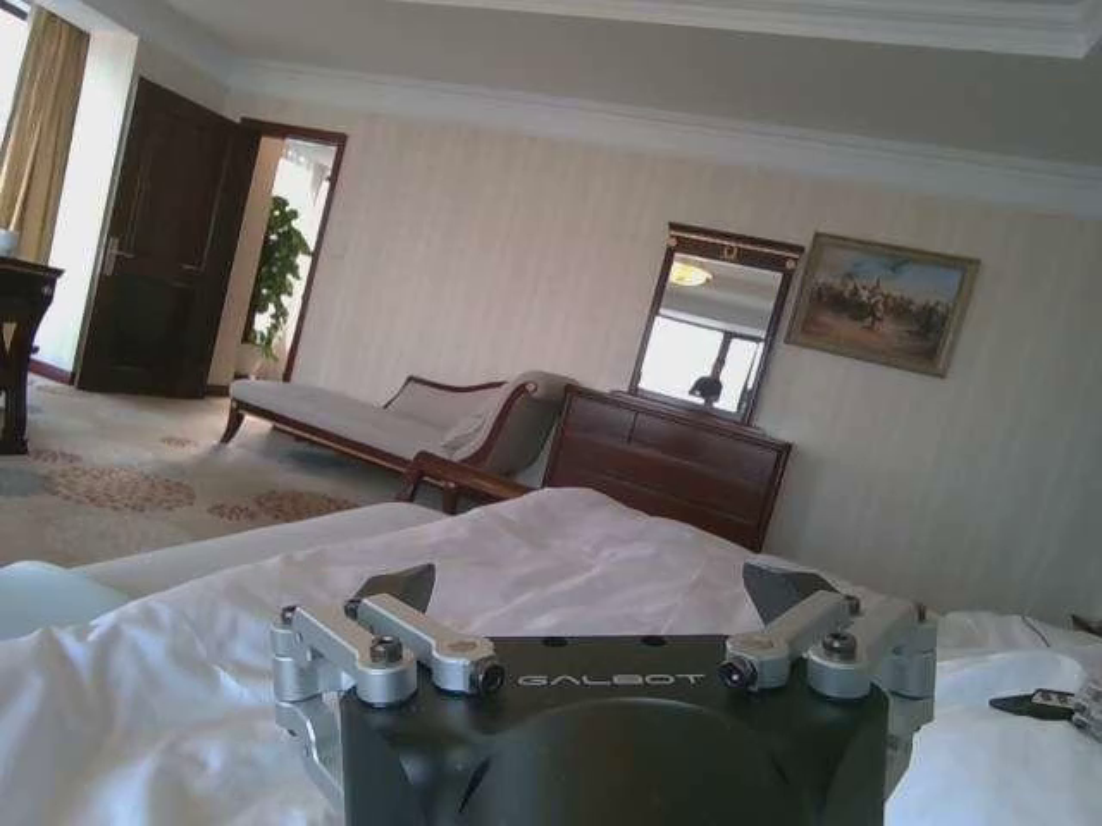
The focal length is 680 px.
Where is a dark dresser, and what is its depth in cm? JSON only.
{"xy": [706, 472], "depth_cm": 325.6}
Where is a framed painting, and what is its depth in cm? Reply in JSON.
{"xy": [873, 302], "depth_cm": 344.3}
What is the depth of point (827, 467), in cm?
352.2
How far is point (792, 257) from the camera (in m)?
3.521
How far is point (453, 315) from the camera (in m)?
4.199
